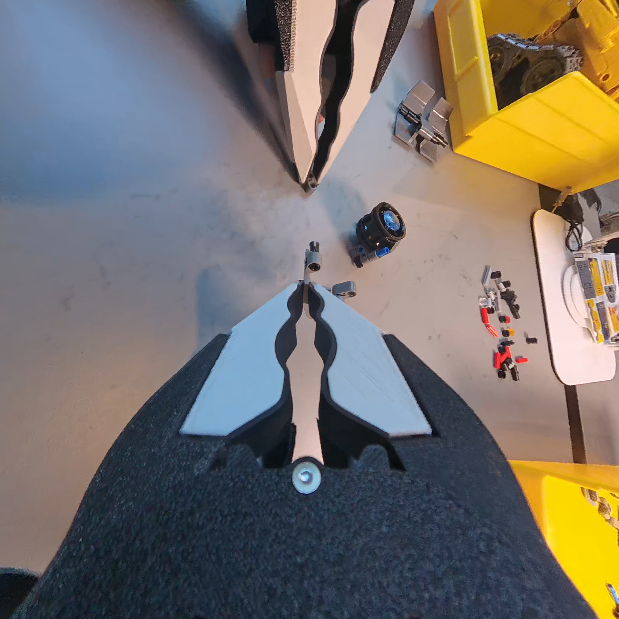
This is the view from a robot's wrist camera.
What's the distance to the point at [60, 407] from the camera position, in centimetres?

~12.5 centimetres.

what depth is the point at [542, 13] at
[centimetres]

~31.8 centimetres.

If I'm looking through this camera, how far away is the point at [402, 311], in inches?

~8.9 inches.

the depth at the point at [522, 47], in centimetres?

~26.3 centimetres.

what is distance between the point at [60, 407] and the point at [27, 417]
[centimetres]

~1.2 centimetres.

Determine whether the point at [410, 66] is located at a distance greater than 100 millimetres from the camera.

Yes.

